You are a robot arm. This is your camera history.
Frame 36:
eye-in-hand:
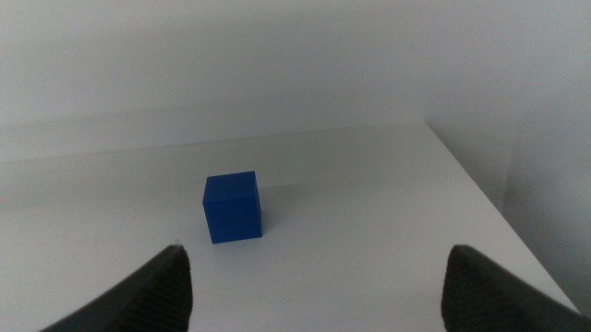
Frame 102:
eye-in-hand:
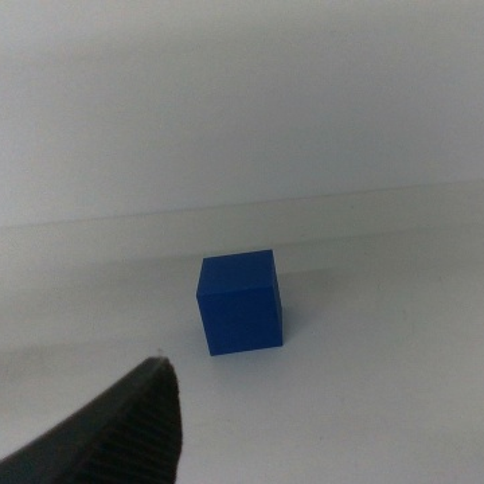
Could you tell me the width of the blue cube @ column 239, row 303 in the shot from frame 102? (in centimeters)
It's about 5.2 centimeters across.
